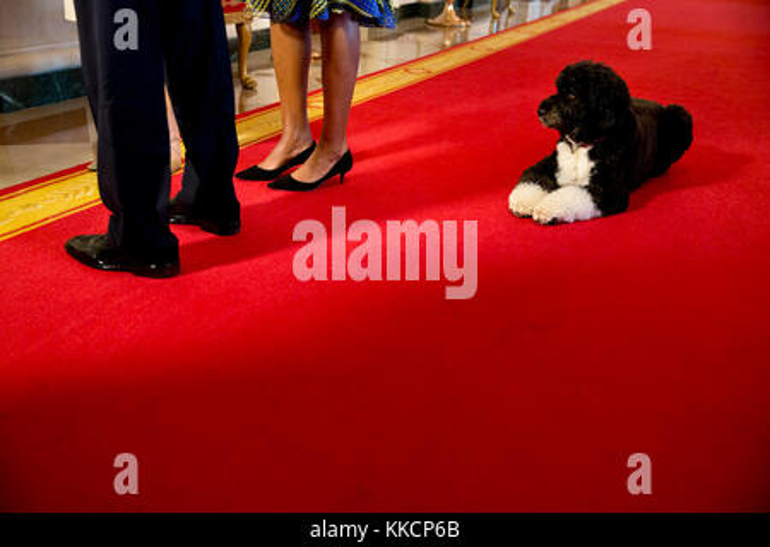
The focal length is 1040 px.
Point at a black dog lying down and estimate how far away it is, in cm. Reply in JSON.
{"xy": [598, 147], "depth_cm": 273.6}
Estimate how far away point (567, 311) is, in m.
2.403
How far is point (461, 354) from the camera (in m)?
2.265
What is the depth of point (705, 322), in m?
2.378
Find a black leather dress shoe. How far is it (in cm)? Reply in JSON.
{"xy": [118, 258], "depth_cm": 248.1}
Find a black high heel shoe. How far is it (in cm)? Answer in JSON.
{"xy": [317, 183], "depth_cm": 300.3}
